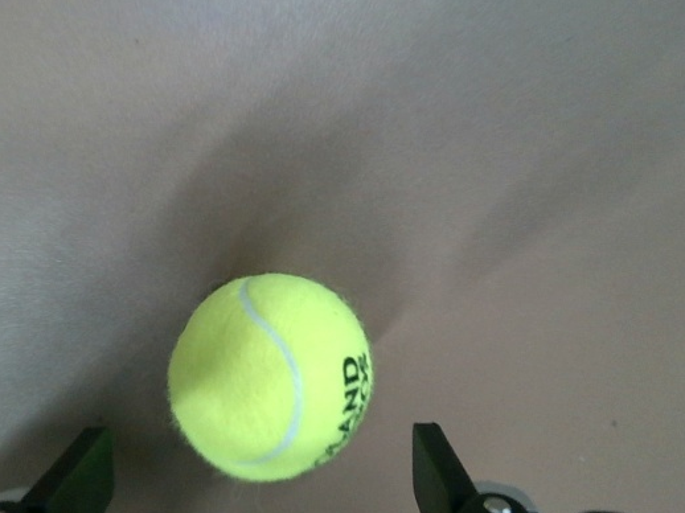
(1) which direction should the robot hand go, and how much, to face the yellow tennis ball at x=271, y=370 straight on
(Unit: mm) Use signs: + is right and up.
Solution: 4, 26
